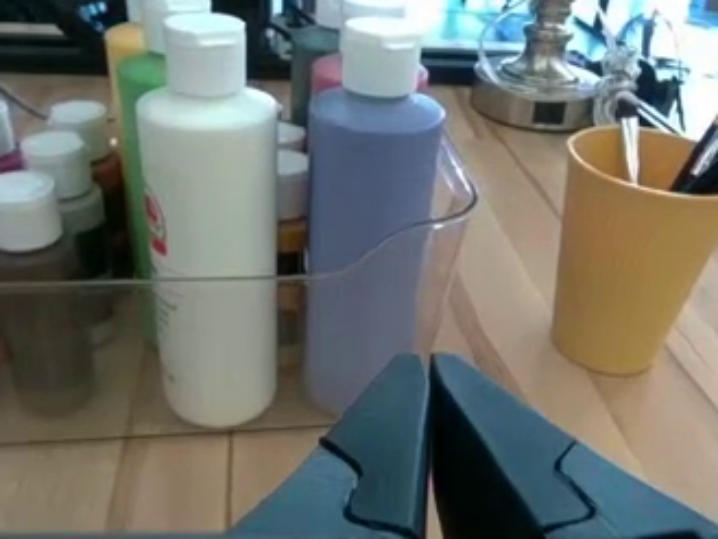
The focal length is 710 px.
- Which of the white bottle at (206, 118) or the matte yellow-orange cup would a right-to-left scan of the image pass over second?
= the white bottle
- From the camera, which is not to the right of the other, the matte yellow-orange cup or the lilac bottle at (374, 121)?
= the lilac bottle
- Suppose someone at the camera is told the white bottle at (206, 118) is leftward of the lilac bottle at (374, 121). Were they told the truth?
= yes
